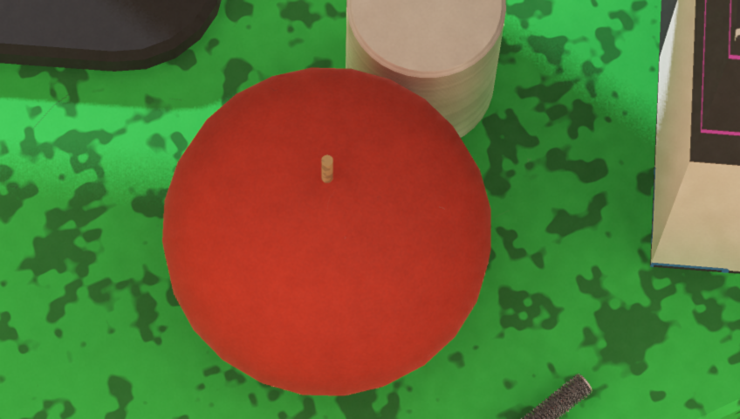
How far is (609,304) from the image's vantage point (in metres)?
0.603

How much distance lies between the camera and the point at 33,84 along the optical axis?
0.621 m

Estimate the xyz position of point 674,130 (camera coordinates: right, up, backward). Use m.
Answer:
(0.071, 0.018, -0.576)

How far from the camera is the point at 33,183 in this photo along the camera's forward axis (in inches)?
24.07

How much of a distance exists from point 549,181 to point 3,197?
0.135m

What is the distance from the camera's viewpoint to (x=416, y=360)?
558 mm

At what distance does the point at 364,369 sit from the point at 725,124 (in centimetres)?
9.8

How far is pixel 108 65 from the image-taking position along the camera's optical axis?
0.617 meters

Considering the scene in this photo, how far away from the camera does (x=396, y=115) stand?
0.550 metres

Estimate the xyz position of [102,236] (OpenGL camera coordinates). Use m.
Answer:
(-0.066, -0.007, -0.607)

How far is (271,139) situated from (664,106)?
0.111 m

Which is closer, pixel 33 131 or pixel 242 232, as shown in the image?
pixel 242 232

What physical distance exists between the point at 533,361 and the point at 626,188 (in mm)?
51

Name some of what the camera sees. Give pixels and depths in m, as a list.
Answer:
- cylinder (431, 51): 0.575 m

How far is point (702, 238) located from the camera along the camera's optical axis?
0.584 meters

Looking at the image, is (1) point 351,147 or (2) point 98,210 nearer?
(1) point 351,147

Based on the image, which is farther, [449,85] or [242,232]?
[449,85]

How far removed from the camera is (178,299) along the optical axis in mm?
567
